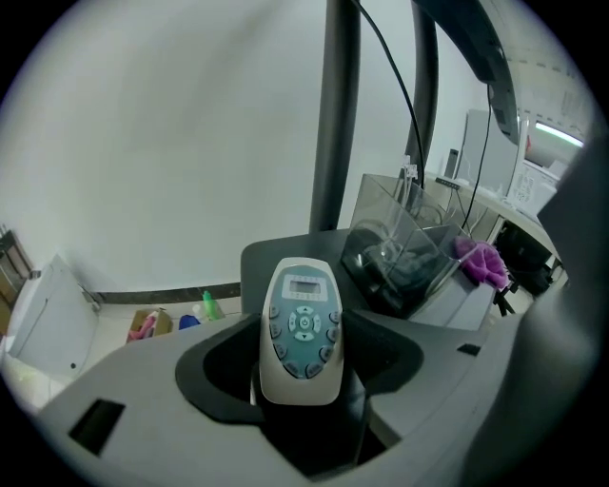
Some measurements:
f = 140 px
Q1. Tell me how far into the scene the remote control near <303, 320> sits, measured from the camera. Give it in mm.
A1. approximately 80 mm

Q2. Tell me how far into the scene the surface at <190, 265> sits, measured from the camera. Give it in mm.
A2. approximately 614 mm

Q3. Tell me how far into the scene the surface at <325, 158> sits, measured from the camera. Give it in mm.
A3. approximately 174 mm

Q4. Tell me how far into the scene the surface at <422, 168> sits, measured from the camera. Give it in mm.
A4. approximately 223 mm

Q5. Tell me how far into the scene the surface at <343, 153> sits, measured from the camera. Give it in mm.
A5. approximately 171 mm

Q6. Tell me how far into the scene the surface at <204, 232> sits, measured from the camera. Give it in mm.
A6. approximately 554 mm

